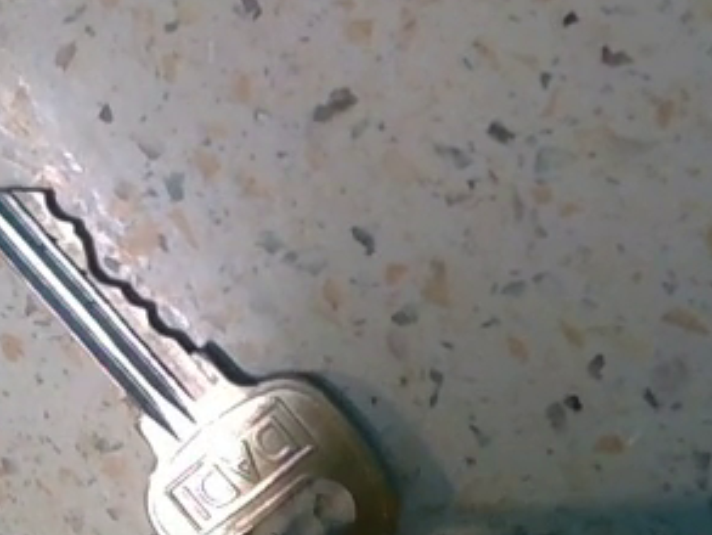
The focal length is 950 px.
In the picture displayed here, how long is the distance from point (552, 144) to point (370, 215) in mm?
18

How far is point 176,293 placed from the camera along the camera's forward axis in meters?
0.096

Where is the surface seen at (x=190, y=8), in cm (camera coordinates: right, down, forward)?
(-1.6, -2.4, 8.9)

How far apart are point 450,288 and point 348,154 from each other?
0.016 metres

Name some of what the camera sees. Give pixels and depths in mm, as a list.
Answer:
- silver key (176,402): 98 mm

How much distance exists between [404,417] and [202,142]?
0.033 m

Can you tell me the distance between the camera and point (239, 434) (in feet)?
0.319

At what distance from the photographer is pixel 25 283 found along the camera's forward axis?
0.099 meters

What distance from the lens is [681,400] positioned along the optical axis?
0.289 ft

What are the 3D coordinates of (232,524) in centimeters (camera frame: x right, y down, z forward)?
(-1.3, 2.7, 9.9)

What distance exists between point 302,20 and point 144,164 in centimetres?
2.1

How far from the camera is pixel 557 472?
0.092 metres

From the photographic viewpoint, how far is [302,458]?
96mm

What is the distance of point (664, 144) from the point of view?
3.28 inches

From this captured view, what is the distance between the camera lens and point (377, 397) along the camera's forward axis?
9.4 centimetres
